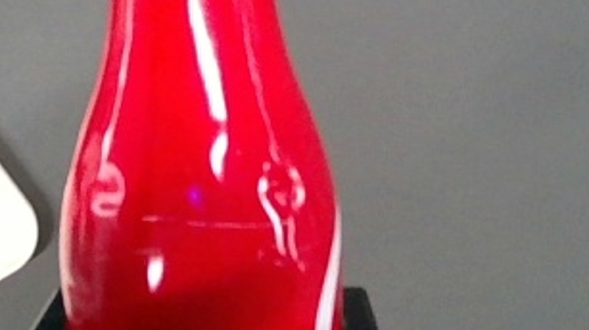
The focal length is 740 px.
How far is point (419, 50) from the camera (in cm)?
48.2
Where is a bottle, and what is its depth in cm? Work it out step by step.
Location: (198, 212)
Opposite edges: (75, 155), (322, 149)
Apparent size = sqrt((322 - 75)^2 + (155 - 149)^2) = 247 px
Actual size: about 4.1 cm
Depth = focal length * actual size / apparent size = 740 * 4.1 / 247 = 12.3 cm
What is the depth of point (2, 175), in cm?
48.4
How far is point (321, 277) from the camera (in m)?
0.12
